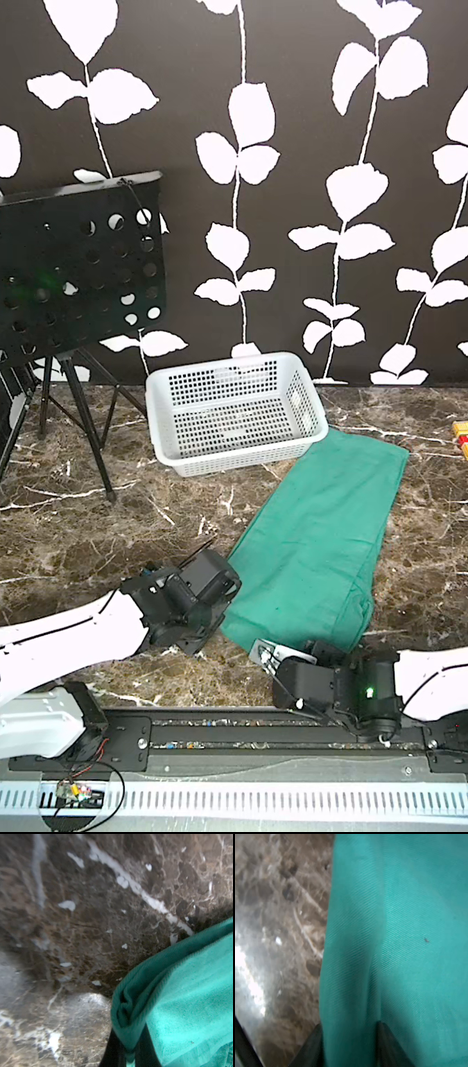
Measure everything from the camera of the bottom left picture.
How far ahead along the tool axis is the pants near (222, 985) from the TCP?
55 mm
How far do I need to slide sideways to line up with the pants near (222, 985)?
103 mm right
